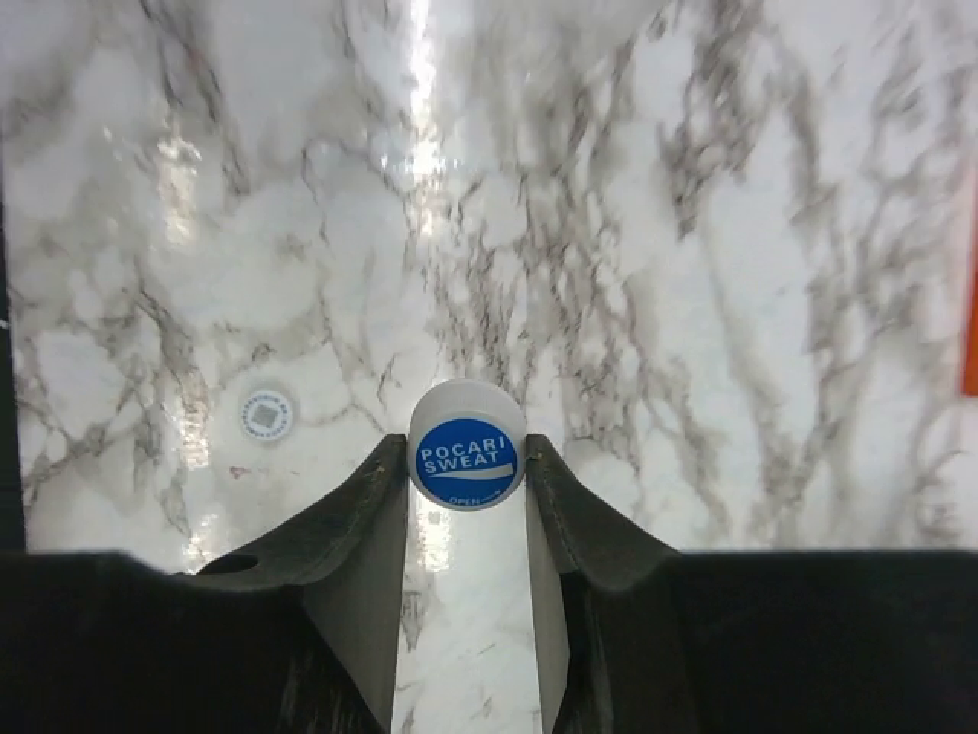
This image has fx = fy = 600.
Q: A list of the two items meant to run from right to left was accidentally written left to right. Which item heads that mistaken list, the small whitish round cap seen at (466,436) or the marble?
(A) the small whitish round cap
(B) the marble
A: A
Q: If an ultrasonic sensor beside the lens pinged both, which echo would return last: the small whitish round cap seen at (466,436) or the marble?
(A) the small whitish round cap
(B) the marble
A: B
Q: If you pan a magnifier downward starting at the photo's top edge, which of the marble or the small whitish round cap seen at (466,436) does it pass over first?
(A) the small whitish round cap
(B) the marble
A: B
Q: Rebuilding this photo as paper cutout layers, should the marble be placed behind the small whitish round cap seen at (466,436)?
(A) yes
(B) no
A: A
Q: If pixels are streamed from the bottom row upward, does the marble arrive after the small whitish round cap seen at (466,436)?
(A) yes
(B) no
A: A
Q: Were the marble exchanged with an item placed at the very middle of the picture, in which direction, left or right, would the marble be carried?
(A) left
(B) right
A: A
